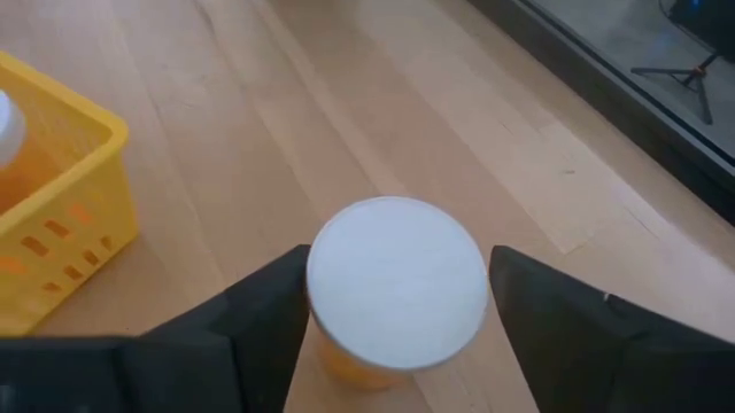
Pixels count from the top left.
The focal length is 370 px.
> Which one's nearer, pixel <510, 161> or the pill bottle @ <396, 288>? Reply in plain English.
Of pixel <510, 161> and the pill bottle @ <396, 288>, the camera is closer to the pill bottle @ <396, 288>.
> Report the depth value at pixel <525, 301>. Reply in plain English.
Pixel <525, 301> sits 8.6 cm from the camera.
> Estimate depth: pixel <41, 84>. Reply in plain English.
The scene depth at pixel <41, 84> is 12.2 cm.
